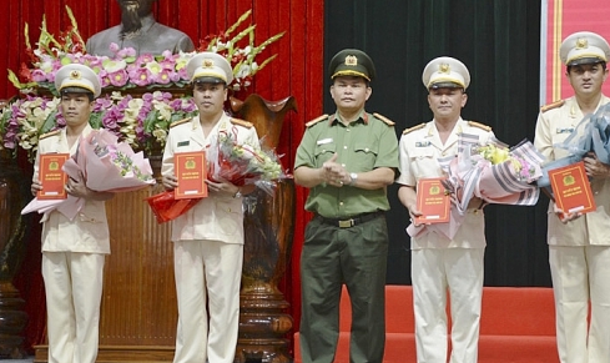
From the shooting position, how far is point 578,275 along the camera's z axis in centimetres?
429

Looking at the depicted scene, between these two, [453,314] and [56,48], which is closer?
[453,314]

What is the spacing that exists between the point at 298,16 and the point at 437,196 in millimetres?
2486

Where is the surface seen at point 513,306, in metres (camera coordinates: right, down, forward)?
(1.17, 0.70, 5.92)

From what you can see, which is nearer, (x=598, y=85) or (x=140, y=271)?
(x=598, y=85)

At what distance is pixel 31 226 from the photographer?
6396mm

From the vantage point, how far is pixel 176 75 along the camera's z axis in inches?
227

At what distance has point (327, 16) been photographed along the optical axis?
21.7 feet

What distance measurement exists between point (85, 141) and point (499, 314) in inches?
103

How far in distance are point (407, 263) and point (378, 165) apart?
80.8 inches

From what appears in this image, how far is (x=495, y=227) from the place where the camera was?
6310 mm

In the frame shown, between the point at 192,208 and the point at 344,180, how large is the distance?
0.69 meters

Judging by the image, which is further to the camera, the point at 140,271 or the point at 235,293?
the point at 140,271

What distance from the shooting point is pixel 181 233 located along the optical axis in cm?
462

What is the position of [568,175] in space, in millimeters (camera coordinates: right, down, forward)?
(1033, -24, 4135)

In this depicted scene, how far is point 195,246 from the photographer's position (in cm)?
463

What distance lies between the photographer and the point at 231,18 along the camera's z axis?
6.58 metres

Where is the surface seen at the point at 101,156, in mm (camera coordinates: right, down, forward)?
(-861, -106, 4511)

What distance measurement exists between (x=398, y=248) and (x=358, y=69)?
2.14 meters

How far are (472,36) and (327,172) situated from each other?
2.35 metres

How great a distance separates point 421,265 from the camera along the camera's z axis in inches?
174
